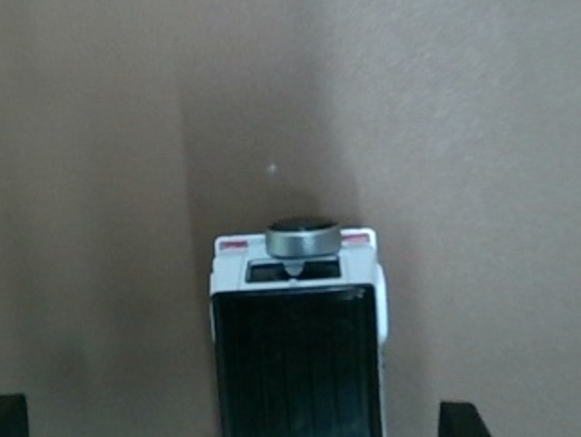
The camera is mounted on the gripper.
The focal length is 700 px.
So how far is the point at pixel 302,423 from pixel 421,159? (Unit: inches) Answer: 3.6
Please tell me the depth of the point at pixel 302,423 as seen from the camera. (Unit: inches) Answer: 7.3
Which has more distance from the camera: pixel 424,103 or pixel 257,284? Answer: pixel 424,103
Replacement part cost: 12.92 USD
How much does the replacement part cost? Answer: The replacement part costs 12.92 USD.
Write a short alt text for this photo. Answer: A white object with a dark panel and a round silver piece on top sits against a plain brown-grey surface, with dark gripper tips at the lower corners.
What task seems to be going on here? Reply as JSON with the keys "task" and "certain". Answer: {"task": "possibly moving a gripper towards a white and black object to pick it up", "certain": false}
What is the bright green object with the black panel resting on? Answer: The object with the black panel is white, not green, and it rests on a plain brownish surface.
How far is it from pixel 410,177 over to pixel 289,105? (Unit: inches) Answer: 1.8
